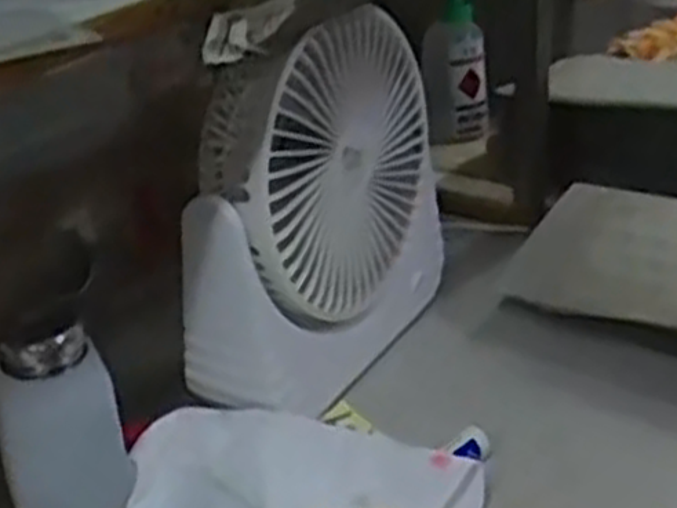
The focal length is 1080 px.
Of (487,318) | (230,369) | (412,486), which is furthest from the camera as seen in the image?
(487,318)

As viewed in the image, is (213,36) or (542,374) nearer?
(213,36)

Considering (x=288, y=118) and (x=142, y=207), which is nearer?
(x=288, y=118)

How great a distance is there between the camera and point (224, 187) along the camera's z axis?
51.9cm

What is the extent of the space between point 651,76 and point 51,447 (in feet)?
2.094

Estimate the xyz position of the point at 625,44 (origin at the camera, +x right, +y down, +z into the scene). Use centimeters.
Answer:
(33.1, -24.1, 125.0)

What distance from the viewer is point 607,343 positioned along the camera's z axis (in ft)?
2.041

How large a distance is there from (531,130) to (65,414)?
412 millimetres

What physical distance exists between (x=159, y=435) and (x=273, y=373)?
0.225ft

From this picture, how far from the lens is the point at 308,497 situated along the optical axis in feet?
1.639

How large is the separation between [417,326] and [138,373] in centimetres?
18.7

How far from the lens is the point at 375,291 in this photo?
1.990 ft

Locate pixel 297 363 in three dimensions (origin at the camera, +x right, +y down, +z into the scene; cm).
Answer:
(-2.1, 5.6, 55.7)

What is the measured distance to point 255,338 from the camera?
1.767 ft

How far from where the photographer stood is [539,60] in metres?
0.688

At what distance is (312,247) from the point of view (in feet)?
1.799

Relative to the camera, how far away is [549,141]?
77.8cm

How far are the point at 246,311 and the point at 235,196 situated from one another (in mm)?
58

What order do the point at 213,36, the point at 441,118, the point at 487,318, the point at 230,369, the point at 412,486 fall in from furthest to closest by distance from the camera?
1. the point at 441,118
2. the point at 487,318
3. the point at 230,369
4. the point at 412,486
5. the point at 213,36

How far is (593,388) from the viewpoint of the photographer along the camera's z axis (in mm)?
591

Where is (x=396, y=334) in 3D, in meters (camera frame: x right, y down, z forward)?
(0.034, 0.047, 0.638)

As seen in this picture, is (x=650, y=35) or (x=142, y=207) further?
(x=650, y=35)

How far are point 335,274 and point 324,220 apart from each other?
0.030 m
